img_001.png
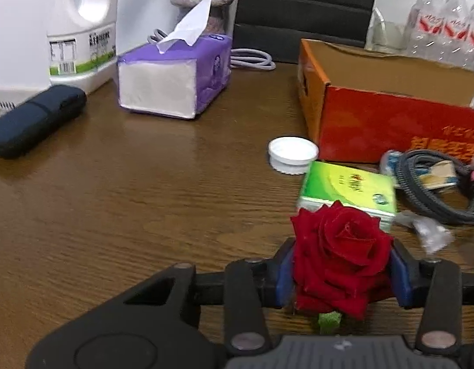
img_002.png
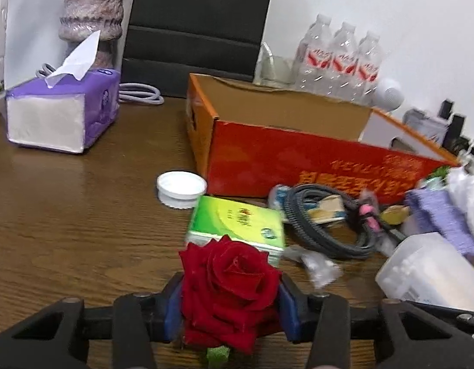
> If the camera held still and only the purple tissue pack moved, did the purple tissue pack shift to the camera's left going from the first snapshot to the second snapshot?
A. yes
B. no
A
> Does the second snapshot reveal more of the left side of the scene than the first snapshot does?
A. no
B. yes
A
